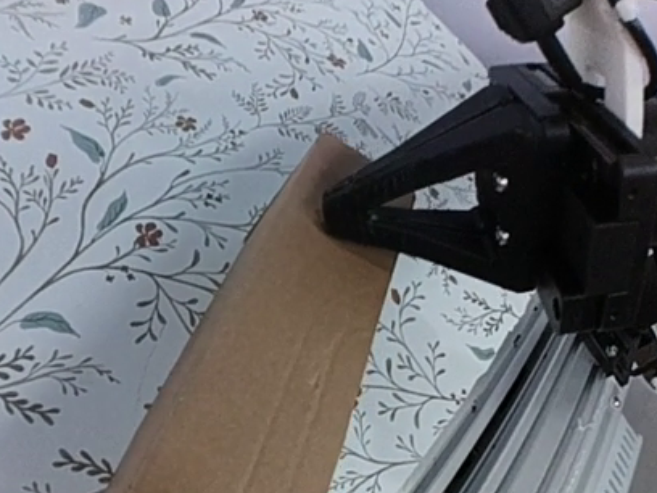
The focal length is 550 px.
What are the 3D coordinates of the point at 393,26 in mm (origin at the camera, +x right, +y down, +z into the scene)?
(70, -237, 557)

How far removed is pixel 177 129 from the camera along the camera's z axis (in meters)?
0.32

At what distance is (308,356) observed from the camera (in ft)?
0.55

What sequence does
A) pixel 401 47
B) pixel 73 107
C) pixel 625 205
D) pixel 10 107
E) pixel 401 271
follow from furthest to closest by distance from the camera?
1. pixel 401 47
2. pixel 401 271
3. pixel 73 107
4. pixel 10 107
5. pixel 625 205

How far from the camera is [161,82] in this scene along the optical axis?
1.088 ft

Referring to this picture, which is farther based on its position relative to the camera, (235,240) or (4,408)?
(235,240)

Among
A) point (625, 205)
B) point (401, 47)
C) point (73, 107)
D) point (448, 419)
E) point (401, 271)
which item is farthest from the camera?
point (401, 47)

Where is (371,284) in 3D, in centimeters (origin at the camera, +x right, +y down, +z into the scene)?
(1.6, 1.4, 19.9)

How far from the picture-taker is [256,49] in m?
0.41

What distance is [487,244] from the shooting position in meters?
0.20

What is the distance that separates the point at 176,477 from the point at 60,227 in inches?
6.50

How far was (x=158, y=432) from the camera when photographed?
0.13 m

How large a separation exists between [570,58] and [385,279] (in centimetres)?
10.5

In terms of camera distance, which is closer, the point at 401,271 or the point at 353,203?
the point at 353,203

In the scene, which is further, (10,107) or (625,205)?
(10,107)

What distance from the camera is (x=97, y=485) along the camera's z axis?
0.635ft

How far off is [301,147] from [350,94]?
9.5 centimetres

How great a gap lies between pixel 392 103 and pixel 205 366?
14.34 inches

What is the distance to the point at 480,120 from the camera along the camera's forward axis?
0.577 ft

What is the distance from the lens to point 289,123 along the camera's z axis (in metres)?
0.38

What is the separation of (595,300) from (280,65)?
31.6cm

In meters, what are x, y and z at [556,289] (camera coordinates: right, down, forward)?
(0.075, 0.013, 0.169)

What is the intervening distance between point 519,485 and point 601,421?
129mm
